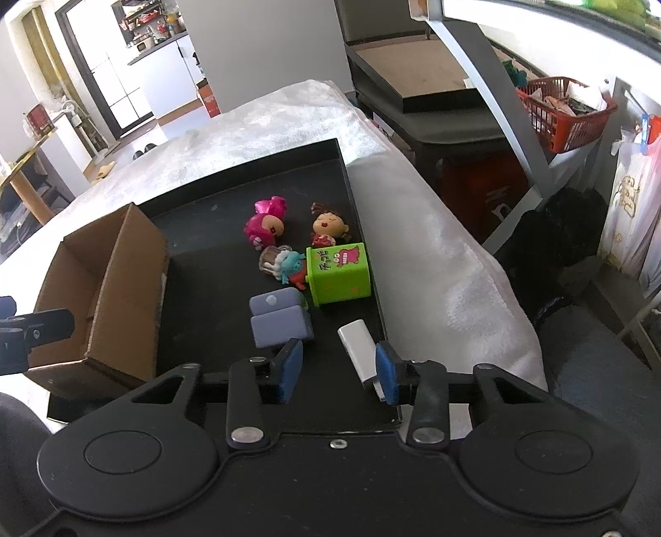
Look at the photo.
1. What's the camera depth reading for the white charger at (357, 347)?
about 21.8 centimetres
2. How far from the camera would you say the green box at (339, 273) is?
about 24.3 centimetres
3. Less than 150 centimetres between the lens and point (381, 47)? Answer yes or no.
yes
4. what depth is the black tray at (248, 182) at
about 41.4 centimetres
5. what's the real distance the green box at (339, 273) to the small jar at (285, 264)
about 6.8 centimetres
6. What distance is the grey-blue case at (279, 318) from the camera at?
about 23.6 centimetres
